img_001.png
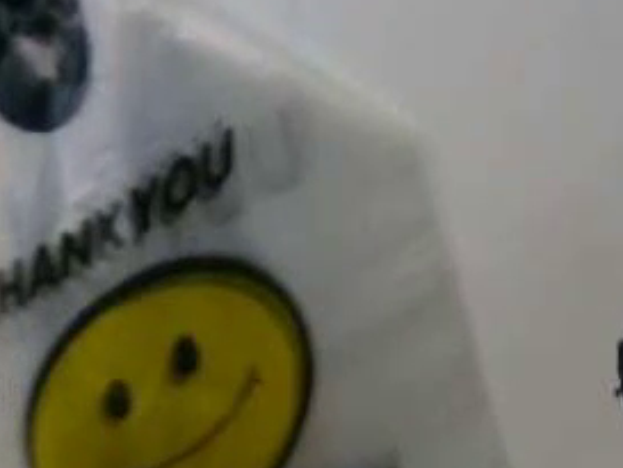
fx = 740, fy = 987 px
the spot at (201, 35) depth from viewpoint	36.4 cm
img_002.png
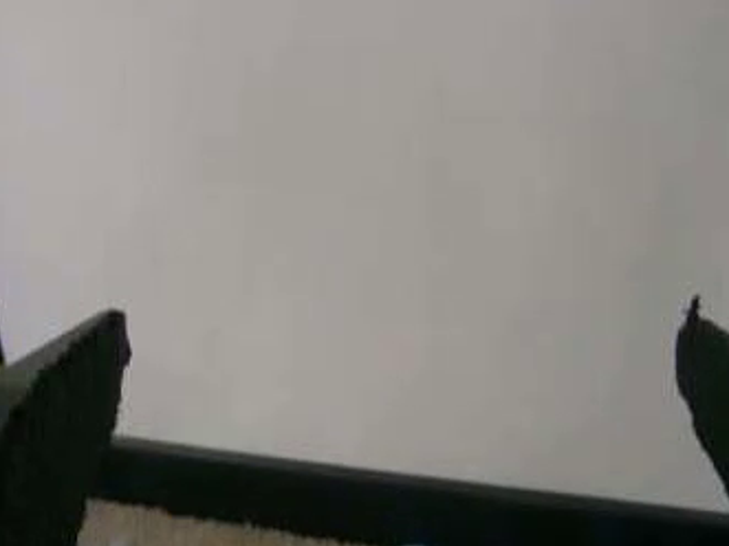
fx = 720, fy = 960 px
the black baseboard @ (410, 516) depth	51.9 cm
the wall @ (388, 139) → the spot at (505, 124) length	7.3 cm
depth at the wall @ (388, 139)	46.3 cm
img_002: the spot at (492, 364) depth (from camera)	48.3 cm
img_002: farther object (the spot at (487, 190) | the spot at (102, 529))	the spot at (102, 529)
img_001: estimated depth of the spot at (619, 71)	36.9 cm
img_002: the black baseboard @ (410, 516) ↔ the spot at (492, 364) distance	10.8 cm
